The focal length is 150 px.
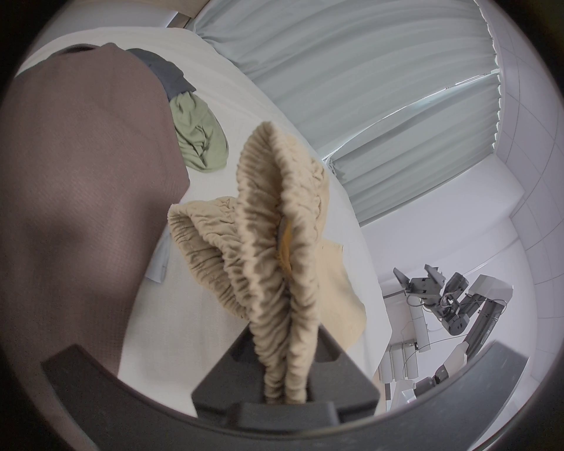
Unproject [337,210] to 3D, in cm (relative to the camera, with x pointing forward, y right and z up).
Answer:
(75.9, 28.8, 8.2)

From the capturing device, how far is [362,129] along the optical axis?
1049 mm

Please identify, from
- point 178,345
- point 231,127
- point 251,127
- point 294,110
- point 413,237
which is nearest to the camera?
point 178,345

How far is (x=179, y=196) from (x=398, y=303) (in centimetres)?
293.5

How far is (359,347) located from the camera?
331 mm

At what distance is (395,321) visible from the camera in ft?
6.002

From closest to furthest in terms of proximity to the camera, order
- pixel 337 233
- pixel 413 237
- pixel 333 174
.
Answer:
pixel 337 233, pixel 333 174, pixel 413 237

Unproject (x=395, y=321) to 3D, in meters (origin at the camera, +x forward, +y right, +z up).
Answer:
(1.825, 1.831, -1.546)

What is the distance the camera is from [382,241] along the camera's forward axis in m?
1.908

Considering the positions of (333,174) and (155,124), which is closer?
(155,124)

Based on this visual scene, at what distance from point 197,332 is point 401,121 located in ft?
5.502

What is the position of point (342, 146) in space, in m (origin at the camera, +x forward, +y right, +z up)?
(1.195, 0.532, 0.702)

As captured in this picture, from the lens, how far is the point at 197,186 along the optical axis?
0.579 feet

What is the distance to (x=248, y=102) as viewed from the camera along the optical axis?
1.481 feet

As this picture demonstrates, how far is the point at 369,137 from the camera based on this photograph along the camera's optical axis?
3.596ft

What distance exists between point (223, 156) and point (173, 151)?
78 millimetres

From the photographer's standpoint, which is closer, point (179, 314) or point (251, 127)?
point (179, 314)

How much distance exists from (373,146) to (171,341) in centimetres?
162.6

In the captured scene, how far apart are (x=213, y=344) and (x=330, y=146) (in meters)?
1.439

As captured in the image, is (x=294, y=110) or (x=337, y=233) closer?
(x=337, y=233)

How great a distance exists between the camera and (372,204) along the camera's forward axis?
1797 millimetres

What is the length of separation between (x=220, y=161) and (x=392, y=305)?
2929 millimetres

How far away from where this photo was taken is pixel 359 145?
1.179 metres
